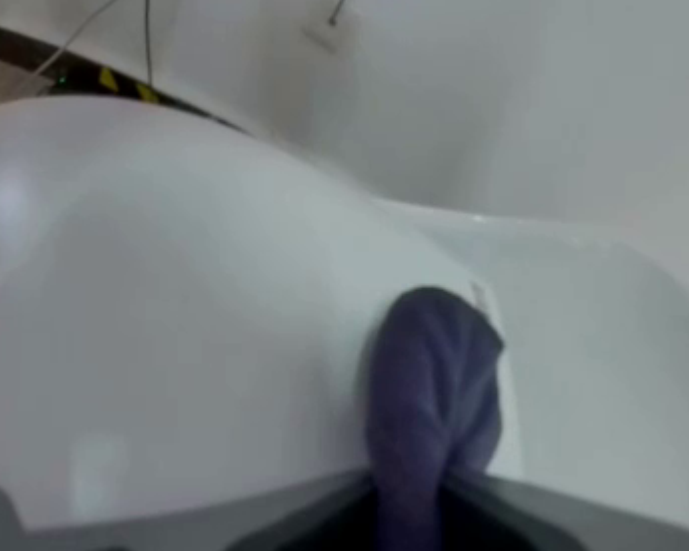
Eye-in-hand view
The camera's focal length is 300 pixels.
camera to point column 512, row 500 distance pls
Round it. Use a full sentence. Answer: The depth of point column 512, row 500 is 2 inches.
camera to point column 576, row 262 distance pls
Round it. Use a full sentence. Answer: The depth of point column 576, row 262 is 8 inches.
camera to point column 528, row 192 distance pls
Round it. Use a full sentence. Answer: The depth of point column 528, row 192 is 26 inches.
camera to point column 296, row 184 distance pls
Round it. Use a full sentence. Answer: The depth of point column 296, row 184 is 7 inches.
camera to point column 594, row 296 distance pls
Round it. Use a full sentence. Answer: The depth of point column 594, row 296 is 8 inches.
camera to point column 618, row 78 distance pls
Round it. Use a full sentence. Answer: The depth of point column 618, row 78 is 16 inches.
